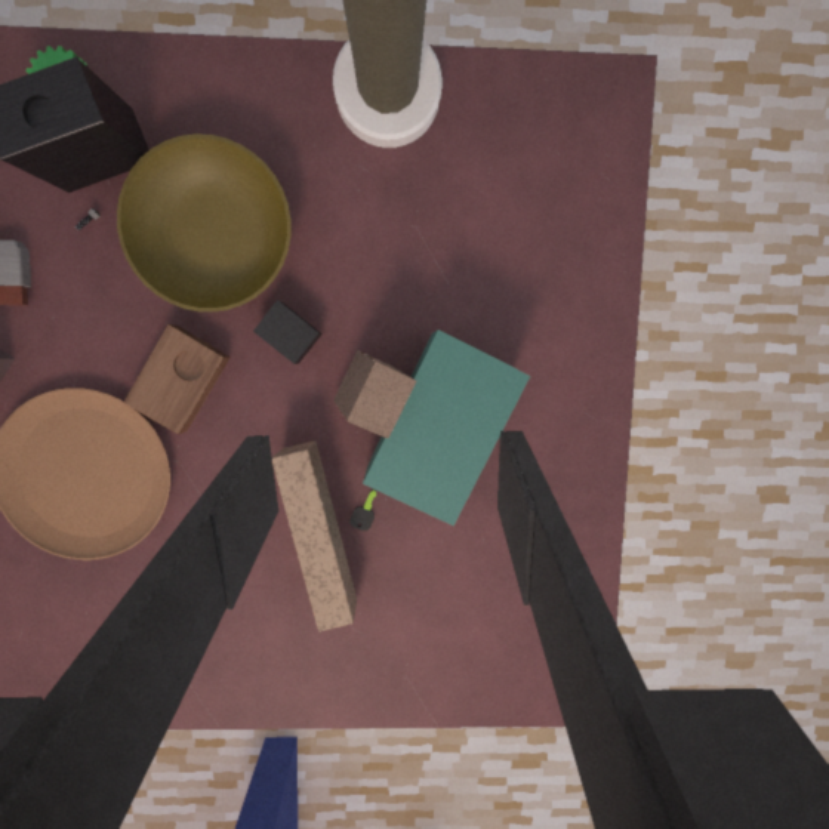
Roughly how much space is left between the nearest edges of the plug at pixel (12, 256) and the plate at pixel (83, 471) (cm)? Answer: 8 cm.
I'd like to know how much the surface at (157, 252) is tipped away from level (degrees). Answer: 41 degrees.
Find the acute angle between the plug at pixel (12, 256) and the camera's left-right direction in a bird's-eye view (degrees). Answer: 89 degrees.
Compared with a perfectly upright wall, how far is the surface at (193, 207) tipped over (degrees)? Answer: 90 degrees.
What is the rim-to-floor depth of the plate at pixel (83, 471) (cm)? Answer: 1 cm.
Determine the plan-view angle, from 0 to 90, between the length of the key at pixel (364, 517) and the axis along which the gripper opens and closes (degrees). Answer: 65 degrees.
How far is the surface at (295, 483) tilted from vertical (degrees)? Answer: 90 degrees.
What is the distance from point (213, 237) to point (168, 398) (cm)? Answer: 15 cm.
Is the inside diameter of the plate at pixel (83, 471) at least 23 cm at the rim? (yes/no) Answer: No.
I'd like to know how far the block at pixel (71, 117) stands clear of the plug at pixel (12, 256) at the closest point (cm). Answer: 6 cm.
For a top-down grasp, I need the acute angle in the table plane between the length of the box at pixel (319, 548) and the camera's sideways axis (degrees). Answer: 77 degrees.
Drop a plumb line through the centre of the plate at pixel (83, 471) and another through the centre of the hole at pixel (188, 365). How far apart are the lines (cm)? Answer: 14 cm.
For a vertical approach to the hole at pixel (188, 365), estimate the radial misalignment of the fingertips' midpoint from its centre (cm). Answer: 18 cm.
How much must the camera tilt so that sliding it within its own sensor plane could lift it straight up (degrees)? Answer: 83 degrees.
